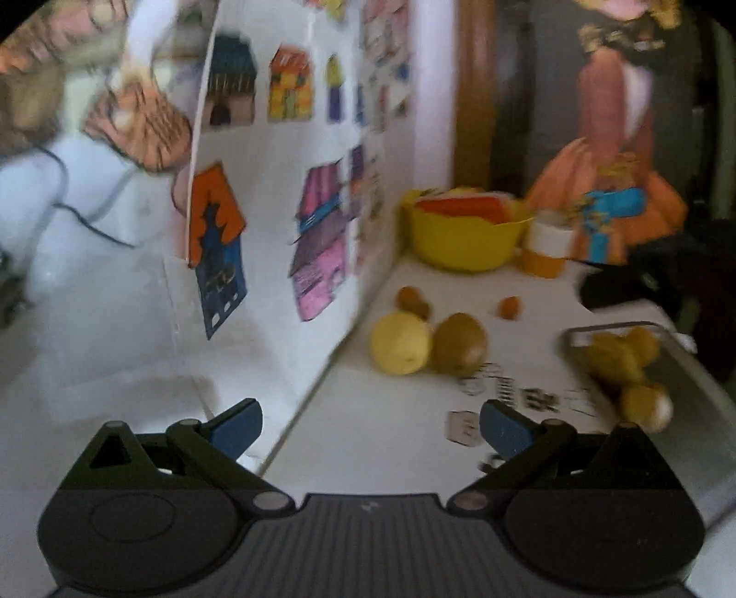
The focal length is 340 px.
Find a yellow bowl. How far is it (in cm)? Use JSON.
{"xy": [461, 244], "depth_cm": 46.3}
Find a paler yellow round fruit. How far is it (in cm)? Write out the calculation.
Position in the image: (399, 337)
Edge pixels: (400, 312), (400, 375)
Size in pixels = 375 − 312 = 63 px
Real size ≈ 5.7 cm
Distance from the camera = focal length × real size ÷ size in pixels = 340 × 5.7 ÷ 63 = 30.8 cm
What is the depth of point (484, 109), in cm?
51.6
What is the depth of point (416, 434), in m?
0.258
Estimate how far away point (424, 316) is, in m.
0.391
